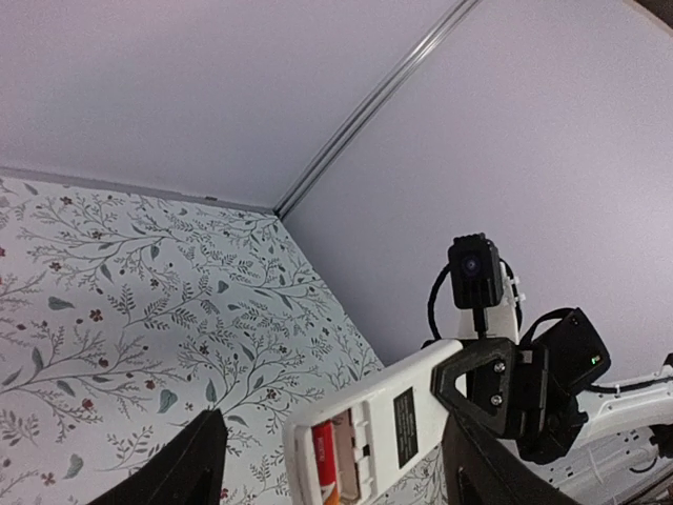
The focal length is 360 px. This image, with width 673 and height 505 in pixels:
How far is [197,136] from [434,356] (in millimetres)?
562

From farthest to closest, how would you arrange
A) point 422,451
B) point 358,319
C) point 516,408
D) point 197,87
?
point 358,319
point 197,87
point 516,408
point 422,451

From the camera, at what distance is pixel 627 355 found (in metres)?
0.493

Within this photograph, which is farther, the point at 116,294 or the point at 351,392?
the point at 116,294

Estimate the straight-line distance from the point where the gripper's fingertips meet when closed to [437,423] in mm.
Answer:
99

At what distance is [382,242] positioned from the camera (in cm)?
77.4

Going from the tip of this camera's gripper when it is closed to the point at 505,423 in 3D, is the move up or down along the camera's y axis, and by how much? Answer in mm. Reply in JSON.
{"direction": "down", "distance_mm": 58}

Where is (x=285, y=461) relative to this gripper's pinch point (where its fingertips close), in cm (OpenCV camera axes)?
(-1.7, 2.4, 2.0)

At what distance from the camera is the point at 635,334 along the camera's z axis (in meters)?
0.488

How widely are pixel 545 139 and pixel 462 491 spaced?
27.58 inches

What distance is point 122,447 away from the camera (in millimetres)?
261

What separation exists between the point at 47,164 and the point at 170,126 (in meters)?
0.214

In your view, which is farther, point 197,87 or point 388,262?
point 388,262

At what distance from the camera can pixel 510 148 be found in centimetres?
63.5

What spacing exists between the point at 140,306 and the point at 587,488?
63.3 centimetres

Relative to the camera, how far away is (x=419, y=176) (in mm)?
736

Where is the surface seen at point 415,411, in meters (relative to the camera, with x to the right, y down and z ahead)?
(0.038, 0.077, 0.153)

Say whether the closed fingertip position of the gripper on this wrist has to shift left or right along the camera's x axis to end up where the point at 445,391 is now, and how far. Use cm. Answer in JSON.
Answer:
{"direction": "right", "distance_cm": 5.6}

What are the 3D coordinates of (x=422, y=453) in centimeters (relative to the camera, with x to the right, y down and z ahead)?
(4.4, 10.1, 15.3)

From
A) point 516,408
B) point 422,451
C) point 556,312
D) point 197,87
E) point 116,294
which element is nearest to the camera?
point 422,451

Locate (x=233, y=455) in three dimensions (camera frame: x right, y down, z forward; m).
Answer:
(-0.109, 0.228, 0.340)

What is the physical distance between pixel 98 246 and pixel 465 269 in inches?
17.27

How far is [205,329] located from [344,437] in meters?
0.371

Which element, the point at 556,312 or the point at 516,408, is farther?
the point at 556,312

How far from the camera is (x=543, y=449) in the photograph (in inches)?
10.38

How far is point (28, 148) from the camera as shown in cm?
37.8

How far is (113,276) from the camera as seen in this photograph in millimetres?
396
